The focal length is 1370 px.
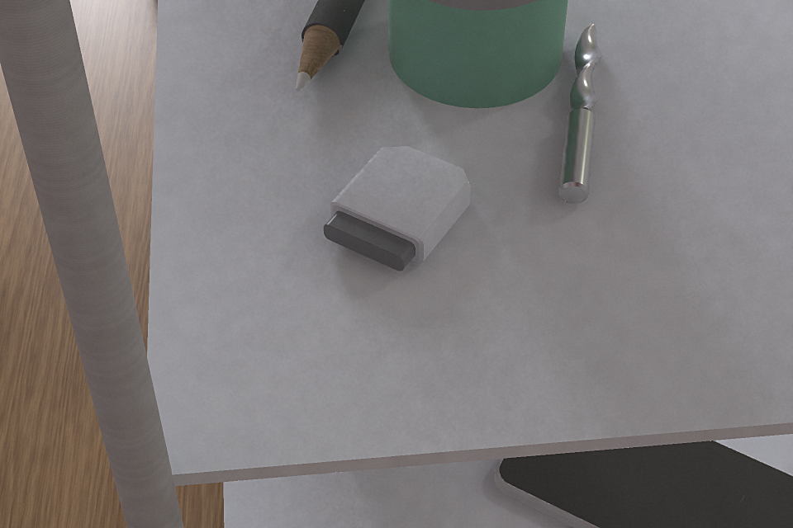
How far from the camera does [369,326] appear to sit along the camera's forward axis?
0.392 m

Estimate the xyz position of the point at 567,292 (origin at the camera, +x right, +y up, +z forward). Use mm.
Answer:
(50, -8, 401)

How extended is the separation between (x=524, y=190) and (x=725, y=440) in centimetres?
28.0

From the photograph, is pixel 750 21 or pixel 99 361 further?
pixel 750 21

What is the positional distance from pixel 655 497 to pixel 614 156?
0.240 metres

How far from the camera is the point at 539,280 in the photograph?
0.404 meters

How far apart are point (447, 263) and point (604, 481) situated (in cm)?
26.0

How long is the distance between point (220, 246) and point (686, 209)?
0.470 feet

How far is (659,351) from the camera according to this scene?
15.19 inches

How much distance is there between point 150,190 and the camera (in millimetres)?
785

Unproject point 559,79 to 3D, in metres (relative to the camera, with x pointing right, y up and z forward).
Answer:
(0.055, 0.063, 0.467)

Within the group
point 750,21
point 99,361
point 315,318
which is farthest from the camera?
point 750,21

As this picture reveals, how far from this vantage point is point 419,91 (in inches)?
18.15

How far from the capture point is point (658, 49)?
0.477 meters

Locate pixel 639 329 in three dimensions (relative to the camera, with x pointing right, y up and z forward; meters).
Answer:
(0.069, -0.019, 0.391)

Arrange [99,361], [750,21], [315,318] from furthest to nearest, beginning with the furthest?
[750,21] → [315,318] → [99,361]

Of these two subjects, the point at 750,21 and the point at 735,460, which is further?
the point at 735,460

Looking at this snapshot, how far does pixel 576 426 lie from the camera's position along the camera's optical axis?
1.208 ft

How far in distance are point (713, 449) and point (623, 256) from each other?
265 millimetres

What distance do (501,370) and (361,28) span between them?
0.524 feet

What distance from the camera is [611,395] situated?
1.231 feet

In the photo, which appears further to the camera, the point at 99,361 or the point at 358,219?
the point at 358,219

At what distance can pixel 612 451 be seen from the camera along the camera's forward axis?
2.118 feet
